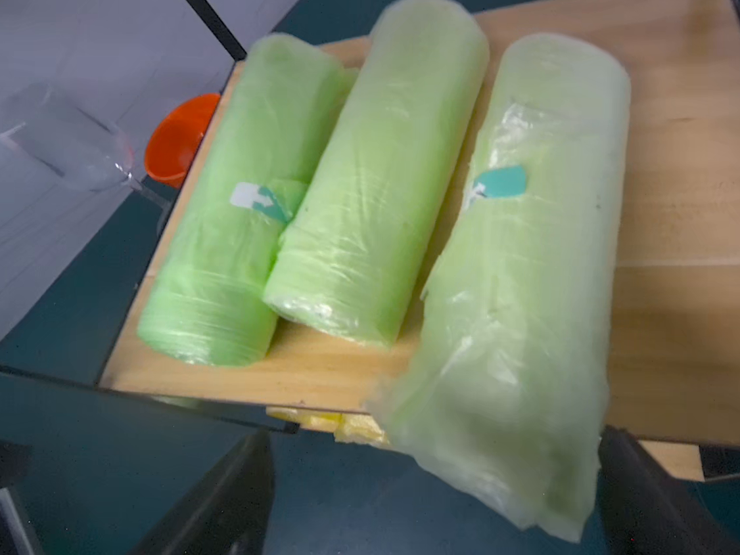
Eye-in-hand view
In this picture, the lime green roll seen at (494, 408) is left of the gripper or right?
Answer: right
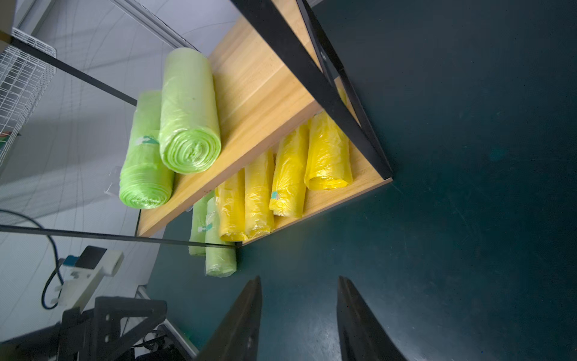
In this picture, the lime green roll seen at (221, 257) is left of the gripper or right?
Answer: left
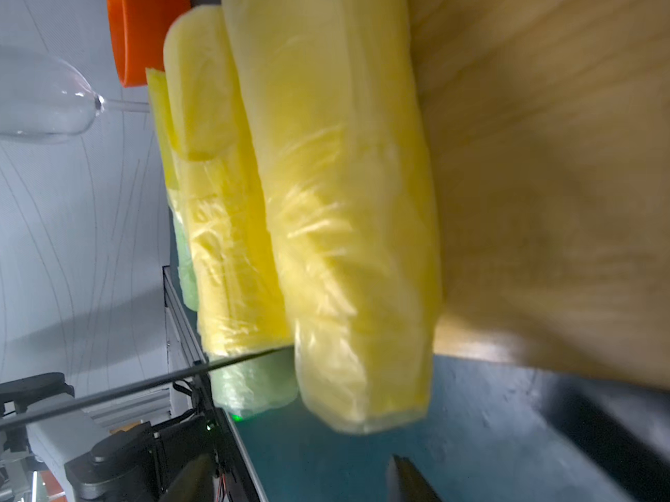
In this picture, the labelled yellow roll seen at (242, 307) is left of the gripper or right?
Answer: left
